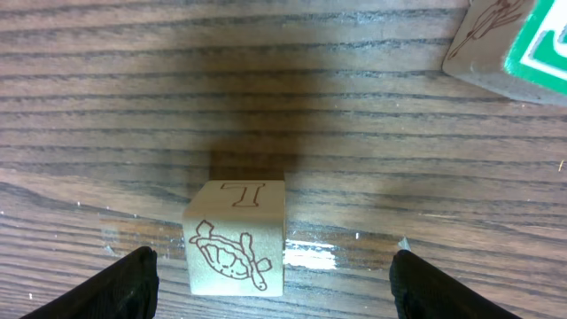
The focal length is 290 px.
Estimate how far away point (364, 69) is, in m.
0.098
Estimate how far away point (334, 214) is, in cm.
11.4
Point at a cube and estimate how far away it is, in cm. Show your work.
Location: (235, 213)
Edges: (185, 238), (283, 238)
Span in the image = 283 − 185 = 98 px
True span ≈ 2.7 cm
Depth = focal length × true span / span in the image = 290 × 2.7 / 98 = 8.0 cm
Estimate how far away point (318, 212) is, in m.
0.114
